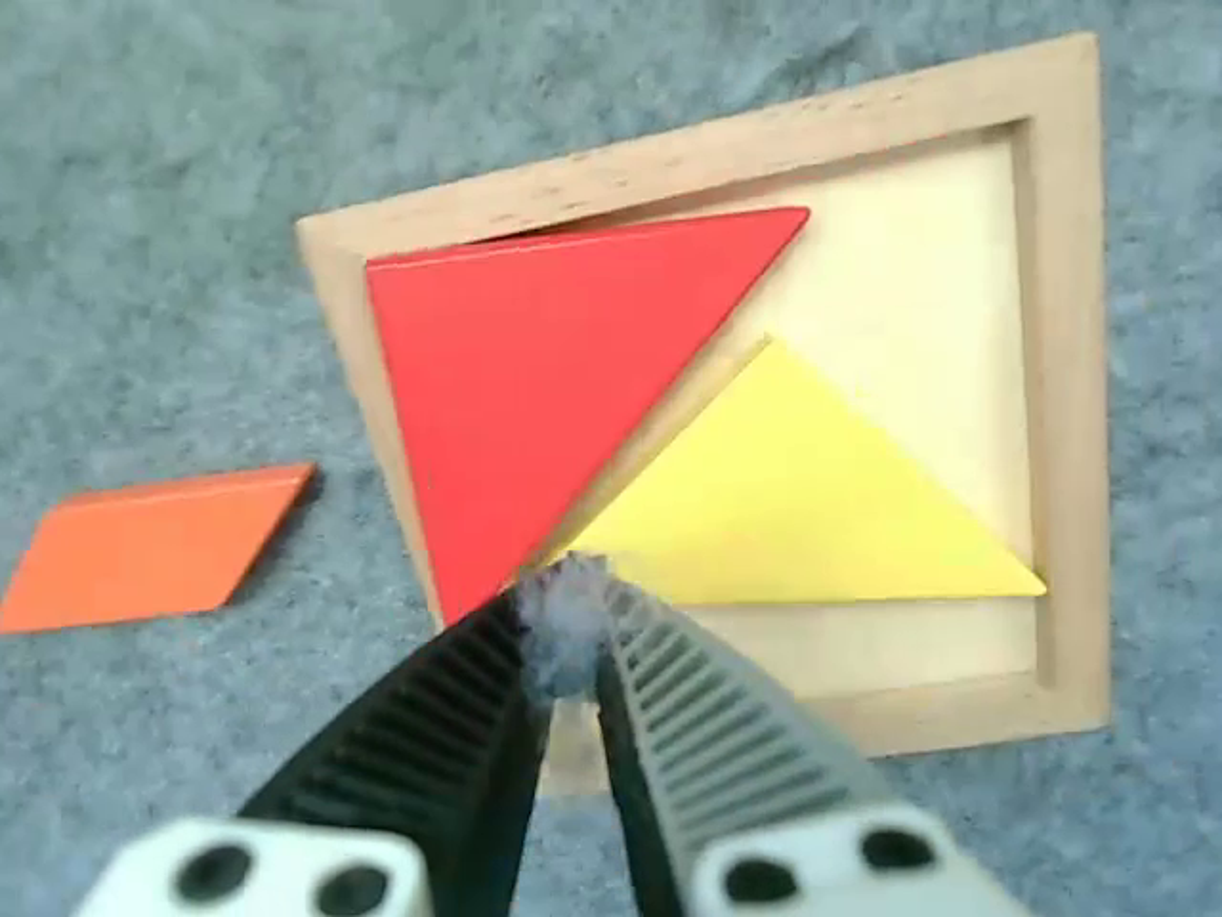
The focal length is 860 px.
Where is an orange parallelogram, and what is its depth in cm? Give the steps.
Location: (155, 545)
Edge pixels: (149, 483), (167, 615)
Size in the image = √((167 − 149)² + (615 − 483)²) = 133 px
Real size ≈ 2.6 cm
Depth = focal length × real size ÷ size in the image = 860 × 2.6 ÷ 133 = 16.8 cm
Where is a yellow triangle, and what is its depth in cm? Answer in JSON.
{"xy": [802, 505], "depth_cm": 15.7}
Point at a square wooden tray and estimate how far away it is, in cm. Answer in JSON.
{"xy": [1070, 383], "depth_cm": 14.8}
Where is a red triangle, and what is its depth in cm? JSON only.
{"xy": [518, 373], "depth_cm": 14.6}
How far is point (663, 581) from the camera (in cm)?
16.3
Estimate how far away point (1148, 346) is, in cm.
15.1
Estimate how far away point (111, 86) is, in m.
0.143
